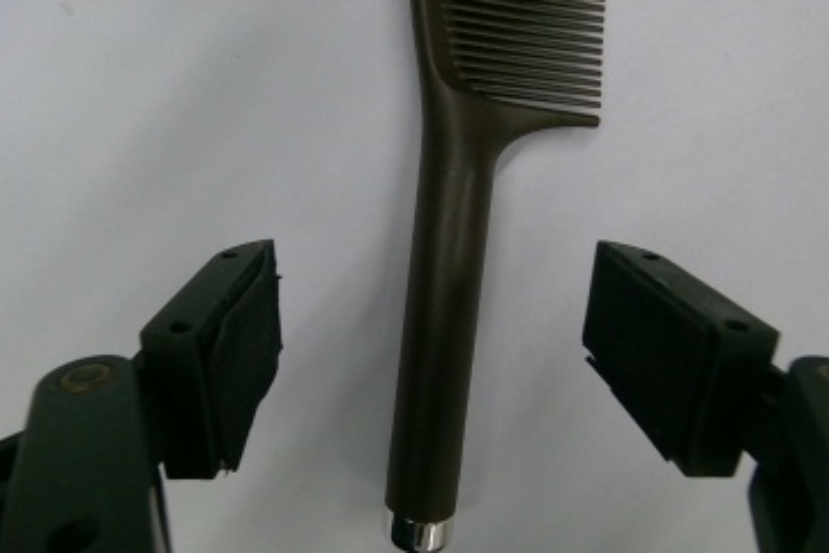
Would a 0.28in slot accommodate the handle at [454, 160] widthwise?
no
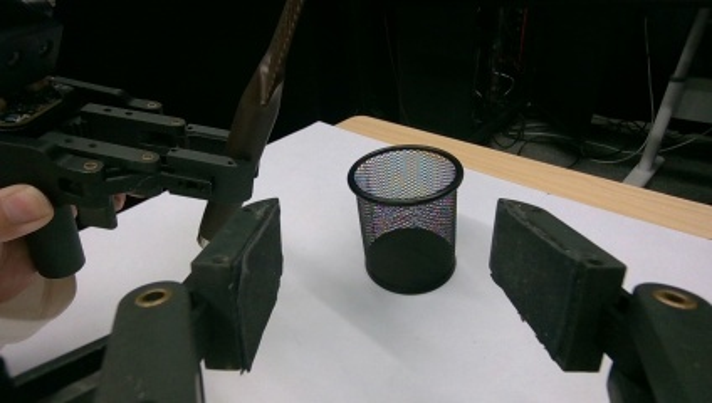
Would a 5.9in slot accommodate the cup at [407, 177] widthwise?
yes
